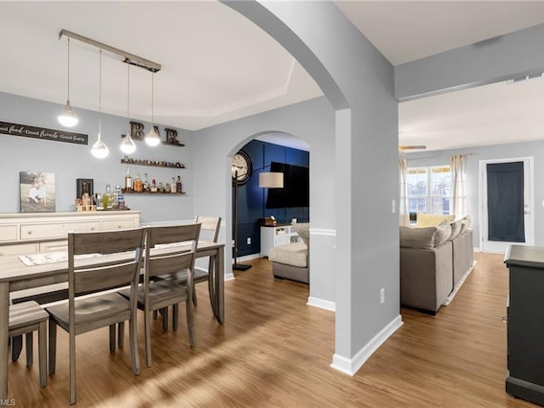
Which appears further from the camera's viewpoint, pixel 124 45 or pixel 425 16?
pixel 124 45

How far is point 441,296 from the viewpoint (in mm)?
3379

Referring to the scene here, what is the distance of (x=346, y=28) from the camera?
2.28 m

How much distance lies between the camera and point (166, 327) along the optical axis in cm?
302

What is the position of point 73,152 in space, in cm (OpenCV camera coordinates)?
(-268, -69, 426)

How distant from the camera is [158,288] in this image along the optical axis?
272 centimetres

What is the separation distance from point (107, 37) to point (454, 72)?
9.84 ft

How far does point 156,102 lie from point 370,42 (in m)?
2.96

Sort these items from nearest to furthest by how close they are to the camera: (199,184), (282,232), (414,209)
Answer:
1. (199,184)
2. (282,232)
3. (414,209)

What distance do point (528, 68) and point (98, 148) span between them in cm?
376

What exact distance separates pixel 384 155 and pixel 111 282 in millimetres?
2472

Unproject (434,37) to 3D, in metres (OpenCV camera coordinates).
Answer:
(1.33, -1.36, 2.49)

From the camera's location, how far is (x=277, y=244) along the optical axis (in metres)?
6.44

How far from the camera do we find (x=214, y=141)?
513 centimetres

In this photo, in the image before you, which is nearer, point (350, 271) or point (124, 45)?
point (350, 271)

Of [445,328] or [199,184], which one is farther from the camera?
[199,184]

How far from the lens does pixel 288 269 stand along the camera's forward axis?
4631mm

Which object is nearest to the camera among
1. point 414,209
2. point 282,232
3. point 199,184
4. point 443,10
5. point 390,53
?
point 443,10

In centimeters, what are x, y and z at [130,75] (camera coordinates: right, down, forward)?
(-153, -140, 341)

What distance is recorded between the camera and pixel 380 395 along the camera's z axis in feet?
6.62

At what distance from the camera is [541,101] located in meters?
3.91

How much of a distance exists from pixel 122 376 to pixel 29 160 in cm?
310

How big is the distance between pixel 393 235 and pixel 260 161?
4.15 m
